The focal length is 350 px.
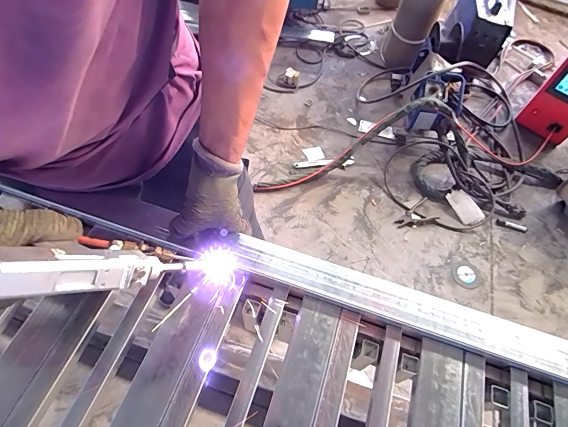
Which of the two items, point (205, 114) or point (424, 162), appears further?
point (424, 162)

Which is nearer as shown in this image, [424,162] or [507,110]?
[424,162]

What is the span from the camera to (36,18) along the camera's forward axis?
0.196m

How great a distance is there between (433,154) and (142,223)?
153.5cm

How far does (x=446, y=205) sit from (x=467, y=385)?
1.252m

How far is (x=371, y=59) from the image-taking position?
80.71 inches

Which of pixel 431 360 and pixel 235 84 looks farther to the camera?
pixel 431 360

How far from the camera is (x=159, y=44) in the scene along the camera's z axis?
1.228 feet

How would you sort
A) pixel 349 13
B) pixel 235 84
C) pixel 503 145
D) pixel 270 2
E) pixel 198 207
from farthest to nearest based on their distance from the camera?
pixel 349 13 > pixel 503 145 > pixel 198 207 > pixel 235 84 > pixel 270 2

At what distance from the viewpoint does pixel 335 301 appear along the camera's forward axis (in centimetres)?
46.0

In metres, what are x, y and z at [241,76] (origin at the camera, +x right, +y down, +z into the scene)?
(-0.046, -0.149, 0.375)

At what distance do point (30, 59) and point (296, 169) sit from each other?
1419 mm

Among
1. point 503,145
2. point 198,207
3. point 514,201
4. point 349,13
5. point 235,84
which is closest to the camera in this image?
point 235,84

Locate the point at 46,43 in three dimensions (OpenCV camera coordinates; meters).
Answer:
(-0.143, -0.102, 0.207)

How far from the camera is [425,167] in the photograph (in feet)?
5.391

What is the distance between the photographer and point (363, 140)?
59.95 inches

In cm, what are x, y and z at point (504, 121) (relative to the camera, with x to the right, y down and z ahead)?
(118.3, -49.3, 184.9)

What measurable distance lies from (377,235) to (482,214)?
483 millimetres

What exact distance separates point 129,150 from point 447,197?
4.714 feet

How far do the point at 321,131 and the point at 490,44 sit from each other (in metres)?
1.020

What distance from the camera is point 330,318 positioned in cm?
44.8

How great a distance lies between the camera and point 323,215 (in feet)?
4.905

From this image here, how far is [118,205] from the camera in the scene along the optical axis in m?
0.496
